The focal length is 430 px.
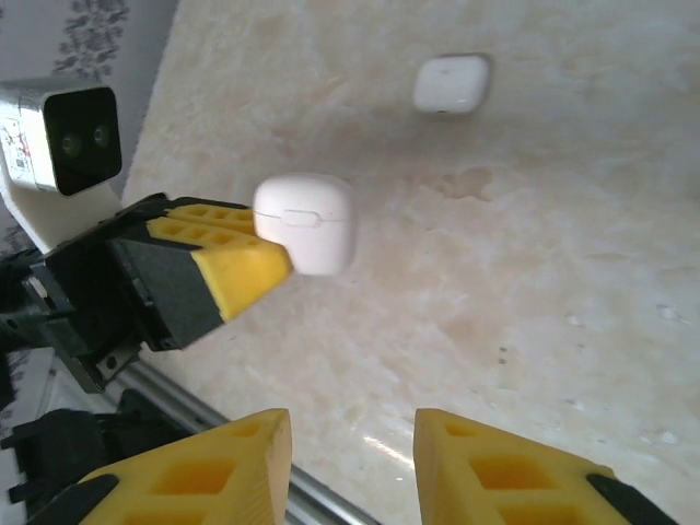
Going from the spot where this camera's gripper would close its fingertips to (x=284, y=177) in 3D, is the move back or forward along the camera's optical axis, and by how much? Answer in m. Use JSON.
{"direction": "forward", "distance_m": 0.087}

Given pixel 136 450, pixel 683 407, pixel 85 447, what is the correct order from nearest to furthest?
pixel 683 407, pixel 85 447, pixel 136 450

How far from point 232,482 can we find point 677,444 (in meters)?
0.286

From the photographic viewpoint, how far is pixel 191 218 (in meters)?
0.201

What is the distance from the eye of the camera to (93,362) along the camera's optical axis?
7.46 inches

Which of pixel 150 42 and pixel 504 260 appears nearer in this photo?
pixel 504 260

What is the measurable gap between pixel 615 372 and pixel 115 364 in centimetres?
28.6

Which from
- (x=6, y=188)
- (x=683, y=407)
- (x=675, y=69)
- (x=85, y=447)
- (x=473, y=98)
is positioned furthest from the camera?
(x=85, y=447)

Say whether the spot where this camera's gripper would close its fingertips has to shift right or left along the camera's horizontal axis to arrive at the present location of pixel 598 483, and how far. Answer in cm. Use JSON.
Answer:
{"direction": "right", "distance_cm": 3.5}

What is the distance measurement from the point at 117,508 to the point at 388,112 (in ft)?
1.264

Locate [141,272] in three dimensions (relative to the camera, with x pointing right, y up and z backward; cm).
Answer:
(-9.0, -0.2, -18.5)

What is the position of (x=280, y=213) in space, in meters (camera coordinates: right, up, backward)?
(-0.029, 0.022, -0.178)

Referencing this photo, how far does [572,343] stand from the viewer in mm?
284

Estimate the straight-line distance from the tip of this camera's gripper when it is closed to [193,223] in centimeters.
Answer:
13.7

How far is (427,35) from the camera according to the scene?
0.383 meters

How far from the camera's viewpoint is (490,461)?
70mm

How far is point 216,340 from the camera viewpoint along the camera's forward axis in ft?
1.556

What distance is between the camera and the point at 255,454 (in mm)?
70

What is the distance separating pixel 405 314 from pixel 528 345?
98 mm

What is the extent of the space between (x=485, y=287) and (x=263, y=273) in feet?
0.645

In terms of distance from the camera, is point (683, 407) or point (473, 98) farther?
point (473, 98)

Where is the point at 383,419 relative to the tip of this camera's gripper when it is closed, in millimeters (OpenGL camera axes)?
(26, -89, -257)

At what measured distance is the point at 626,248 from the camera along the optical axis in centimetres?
27.5

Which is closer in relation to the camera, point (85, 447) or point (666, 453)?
point (666, 453)

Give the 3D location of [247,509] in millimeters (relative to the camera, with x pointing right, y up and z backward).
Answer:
(-15, -35, -61)

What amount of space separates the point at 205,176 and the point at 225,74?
0.133 m

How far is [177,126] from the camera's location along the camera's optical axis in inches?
22.94
